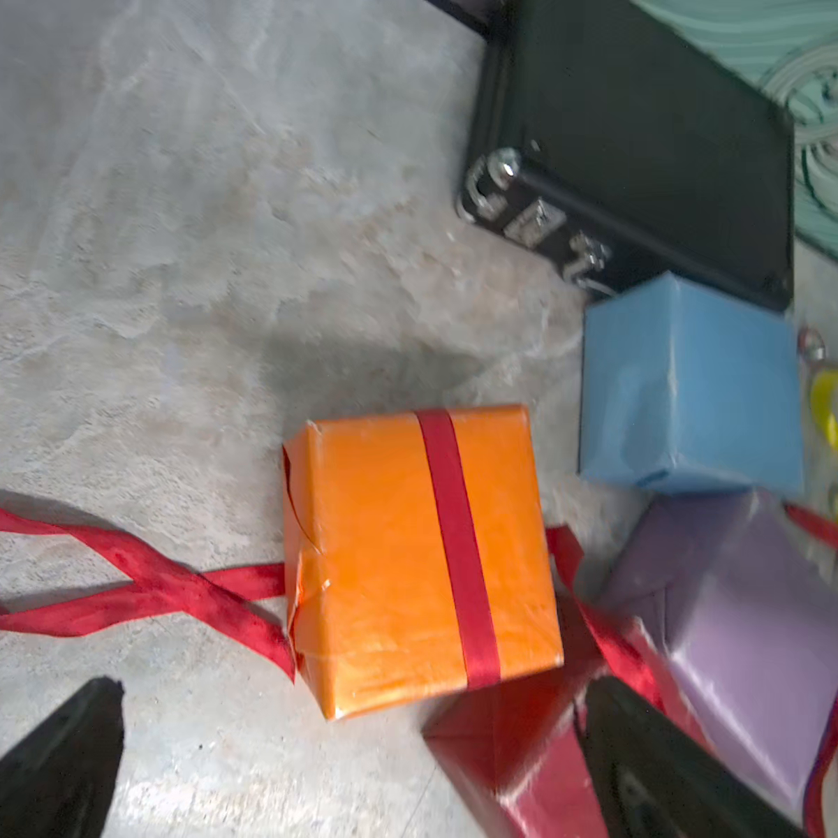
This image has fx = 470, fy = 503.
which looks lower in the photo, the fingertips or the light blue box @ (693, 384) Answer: The fingertips
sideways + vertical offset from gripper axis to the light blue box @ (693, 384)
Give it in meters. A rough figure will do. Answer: Right: 0.23 m; down: 0.03 m
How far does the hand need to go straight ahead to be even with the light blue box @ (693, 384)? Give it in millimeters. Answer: 236 mm
